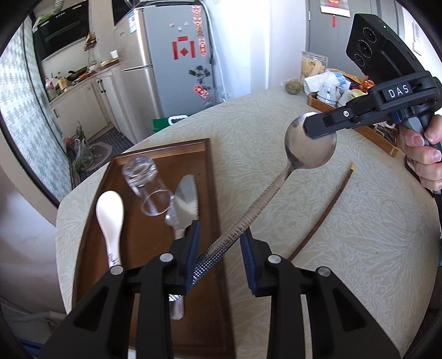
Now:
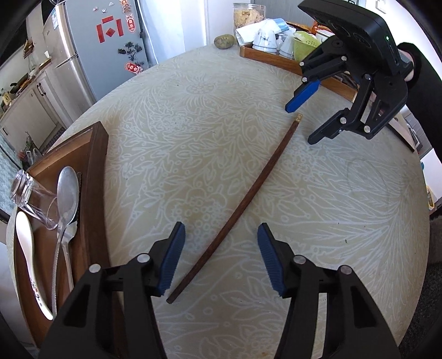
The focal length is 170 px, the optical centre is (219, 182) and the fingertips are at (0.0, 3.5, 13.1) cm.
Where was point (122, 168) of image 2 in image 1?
[233, 181]
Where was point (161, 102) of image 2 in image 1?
[255, 136]
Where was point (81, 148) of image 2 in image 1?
[189, 154]
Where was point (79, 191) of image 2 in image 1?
[197, 191]
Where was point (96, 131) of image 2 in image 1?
[207, 145]
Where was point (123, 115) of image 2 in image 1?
[221, 138]
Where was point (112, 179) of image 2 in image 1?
[224, 187]
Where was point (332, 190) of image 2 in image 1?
[371, 219]
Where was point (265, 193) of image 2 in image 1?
[333, 215]
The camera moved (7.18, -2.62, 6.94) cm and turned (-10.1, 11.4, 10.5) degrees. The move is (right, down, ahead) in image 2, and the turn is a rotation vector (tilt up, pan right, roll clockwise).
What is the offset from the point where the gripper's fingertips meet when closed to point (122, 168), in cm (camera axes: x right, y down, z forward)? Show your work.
In image 1: (233, 181)
Lens distortion: too large to triangulate
Depth ≈ 16.2 cm
Right of the camera ≈ -10.5 cm
Down from the camera ≈ -1.5 cm
From the fingertips = (right, down, depth) - fingertips = (-10.5, -1.5, 16.2) - (0.0, 3.5, 13.1) = (-10.5, -5.0, 3.1) cm
Is that point where the fingertips would close? no
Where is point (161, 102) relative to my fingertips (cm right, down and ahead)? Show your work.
In image 1: (255, 136)
Lens distortion: too large to triangulate
Depth ≈ 22.1 cm
Right of the camera ≈ -8.6 cm
Down from the camera ≈ -11.8 cm
From the fingertips = (right, down, depth) - fingertips = (-8.6, -11.8, 22.1) - (0.0, 3.5, 13.1) = (-8.6, -15.3, 9.0) cm
Is that point where the fingertips would close? no
